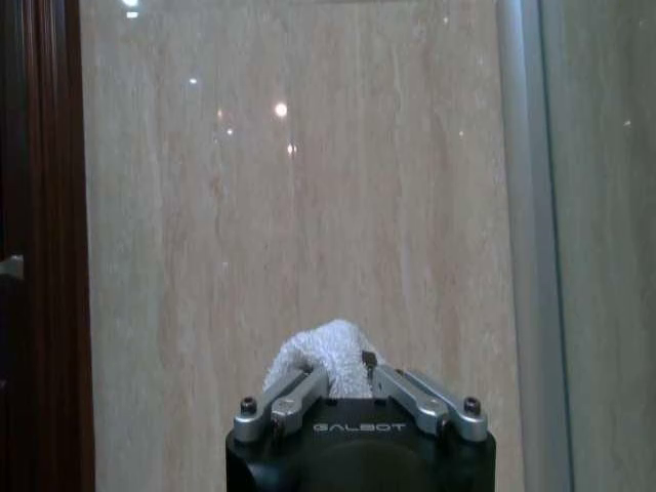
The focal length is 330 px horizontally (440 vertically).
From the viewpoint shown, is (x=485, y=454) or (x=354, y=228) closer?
(x=485, y=454)

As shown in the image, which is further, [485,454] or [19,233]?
[19,233]

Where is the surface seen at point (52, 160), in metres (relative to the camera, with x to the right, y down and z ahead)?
(-0.296, -0.072, 0.348)

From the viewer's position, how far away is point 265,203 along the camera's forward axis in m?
0.366

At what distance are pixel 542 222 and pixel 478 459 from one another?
29.2cm

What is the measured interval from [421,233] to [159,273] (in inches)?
11.41

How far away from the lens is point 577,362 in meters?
0.326

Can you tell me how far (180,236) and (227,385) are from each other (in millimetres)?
133

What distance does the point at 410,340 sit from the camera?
363mm

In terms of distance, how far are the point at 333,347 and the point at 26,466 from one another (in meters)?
0.379

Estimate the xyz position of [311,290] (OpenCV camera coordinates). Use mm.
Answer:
(-23, 32, 363)

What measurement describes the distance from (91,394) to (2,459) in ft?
0.301

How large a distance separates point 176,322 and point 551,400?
0.396 m

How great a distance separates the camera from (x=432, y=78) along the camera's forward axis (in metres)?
0.373

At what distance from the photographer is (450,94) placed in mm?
373

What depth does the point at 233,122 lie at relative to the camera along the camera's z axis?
36.8 centimetres

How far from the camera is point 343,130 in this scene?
36.9cm

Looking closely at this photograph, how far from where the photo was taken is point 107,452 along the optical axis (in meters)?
0.356

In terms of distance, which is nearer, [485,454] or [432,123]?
[485,454]

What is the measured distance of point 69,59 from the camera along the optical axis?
0.354 meters

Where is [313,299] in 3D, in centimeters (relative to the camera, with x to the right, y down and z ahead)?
(-2.1, 3.9, 36.3)
